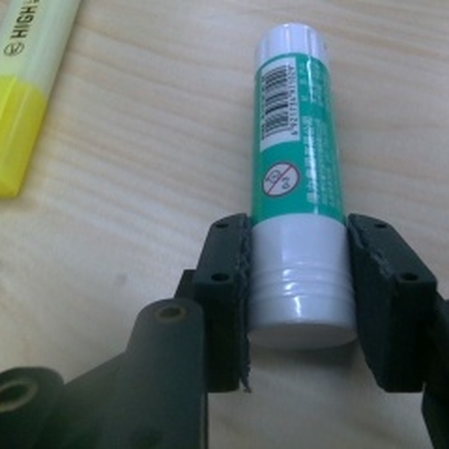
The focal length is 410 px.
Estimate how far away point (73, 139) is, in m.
0.145
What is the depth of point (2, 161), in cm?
12.6
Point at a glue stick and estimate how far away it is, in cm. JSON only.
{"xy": [300, 311], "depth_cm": 7.9}
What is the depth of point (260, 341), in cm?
9.2
